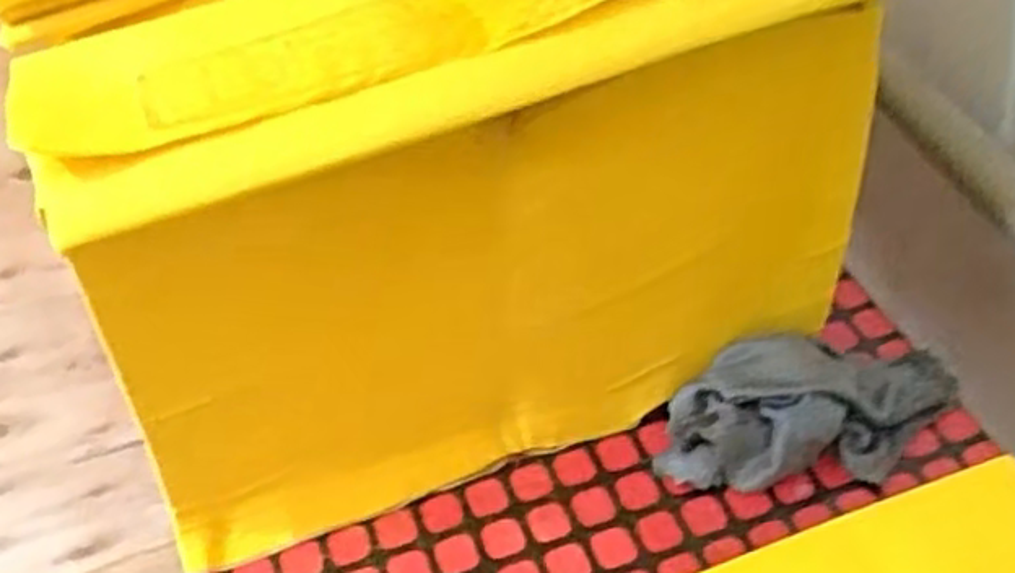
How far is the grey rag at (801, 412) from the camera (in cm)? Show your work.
Edges: (669, 400), (955, 400)
Physical span ~ 15.5 cm
Span in the image = 955 - 669 = 286 px
Focal length ~ 1060 px
Distance = focal length * physical span / span in the image = 1060 * 15.5 / 286 = 57.4 cm
